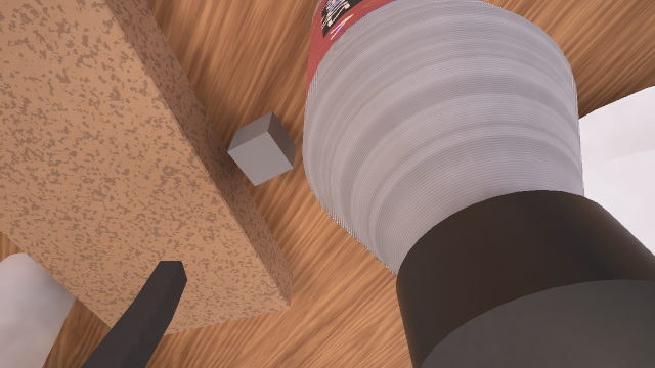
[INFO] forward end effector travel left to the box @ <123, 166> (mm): 55
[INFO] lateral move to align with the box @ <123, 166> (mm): 82 left
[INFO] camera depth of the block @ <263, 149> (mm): 174
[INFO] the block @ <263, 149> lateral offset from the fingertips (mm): 18 left
